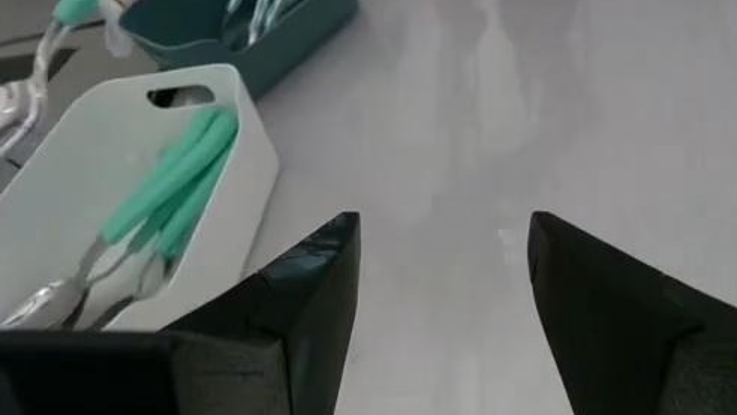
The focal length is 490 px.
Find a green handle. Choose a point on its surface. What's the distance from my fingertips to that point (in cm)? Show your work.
Where the fingertips would meet: pixel (444, 240), depth ≈ 11.0 cm
Green handle: pixel (171, 176), depth ≈ 31.6 cm
Ahead = object depth - fingertip depth = 31.6 - 11.0 = 20.6 cm
Right of the fingertips ≈ -15.9 cm
Down from the fingertips ≈ -0.6 cm
Distance = √(ahead² + right² + down²) = √(20.6² + (-15.9)² + (-0.6)²) = 26.0 cm
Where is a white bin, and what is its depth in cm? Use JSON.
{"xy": [24, 246], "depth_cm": 30.0}
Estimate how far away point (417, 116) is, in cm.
36.2
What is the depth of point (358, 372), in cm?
24.8
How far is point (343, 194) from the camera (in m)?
0.330
